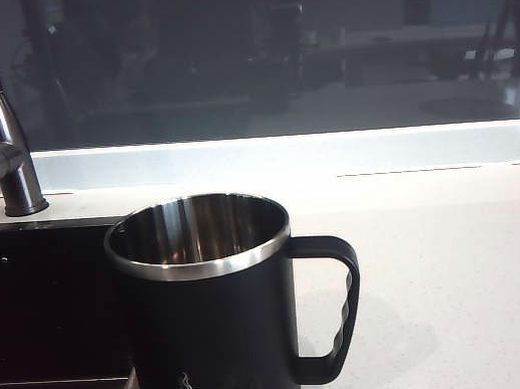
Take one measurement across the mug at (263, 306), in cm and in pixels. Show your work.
Actual size ≈ 10.8 cm
Edge pixels: (130, 341), (360, 282)
Size in the image = sqrt((360 - 130)^2 + (341 - 282)^2) = 237 px
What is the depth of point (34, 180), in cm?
55.6
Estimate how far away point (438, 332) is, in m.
0.300
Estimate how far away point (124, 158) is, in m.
0.598
